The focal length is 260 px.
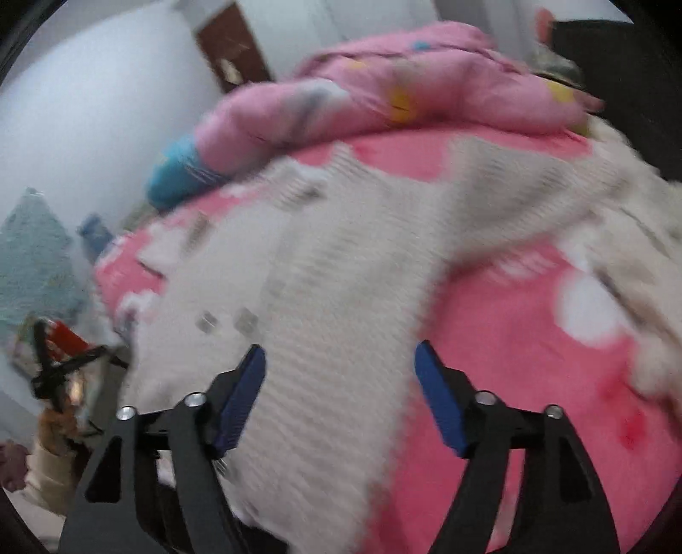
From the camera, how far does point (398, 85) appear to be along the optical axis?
0.51 m

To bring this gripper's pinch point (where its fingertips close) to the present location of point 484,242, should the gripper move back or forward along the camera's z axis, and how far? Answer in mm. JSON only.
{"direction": "forward", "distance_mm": 88}

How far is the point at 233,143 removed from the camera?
2.349 feet

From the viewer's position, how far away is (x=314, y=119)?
63.5cm

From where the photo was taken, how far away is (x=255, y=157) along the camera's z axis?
2.565 feet

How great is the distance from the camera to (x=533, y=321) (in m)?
0.16

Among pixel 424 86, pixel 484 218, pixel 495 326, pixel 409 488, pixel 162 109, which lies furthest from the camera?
pixel 162 109

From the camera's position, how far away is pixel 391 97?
0.54 m

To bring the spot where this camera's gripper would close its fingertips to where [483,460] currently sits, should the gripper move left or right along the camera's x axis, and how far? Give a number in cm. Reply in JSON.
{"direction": "right", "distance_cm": 3.5}

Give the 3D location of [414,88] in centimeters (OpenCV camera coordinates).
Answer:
(19.1, -48.0, 50.1)

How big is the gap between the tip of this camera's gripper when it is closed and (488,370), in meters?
0.10

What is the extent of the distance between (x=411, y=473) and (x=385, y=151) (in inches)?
18.62

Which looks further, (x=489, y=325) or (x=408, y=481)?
(x=489, y=325)

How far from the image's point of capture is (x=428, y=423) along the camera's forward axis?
0.14 metres

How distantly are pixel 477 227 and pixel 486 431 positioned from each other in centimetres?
21.6

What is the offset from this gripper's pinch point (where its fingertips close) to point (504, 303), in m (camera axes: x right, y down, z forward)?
(0.130, -0.020, 0.047)

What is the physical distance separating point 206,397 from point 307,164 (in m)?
0.53

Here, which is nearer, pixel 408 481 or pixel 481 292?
pixel 408 481

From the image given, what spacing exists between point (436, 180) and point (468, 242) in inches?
5.47

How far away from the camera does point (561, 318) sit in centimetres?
14.8

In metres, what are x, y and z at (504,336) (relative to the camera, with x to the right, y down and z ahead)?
(0.121, 0.039, 0.160)

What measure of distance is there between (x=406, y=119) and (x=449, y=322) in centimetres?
61.6

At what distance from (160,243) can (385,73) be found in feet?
2.21

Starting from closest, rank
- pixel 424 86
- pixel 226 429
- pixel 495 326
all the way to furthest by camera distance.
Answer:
pixel 226 429
pixel 495 326
pixel 424 86

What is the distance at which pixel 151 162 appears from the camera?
1891 millimetres

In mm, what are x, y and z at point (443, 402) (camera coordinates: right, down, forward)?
(36, 41, 77)

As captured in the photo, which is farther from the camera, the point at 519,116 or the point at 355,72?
the point at 355,72
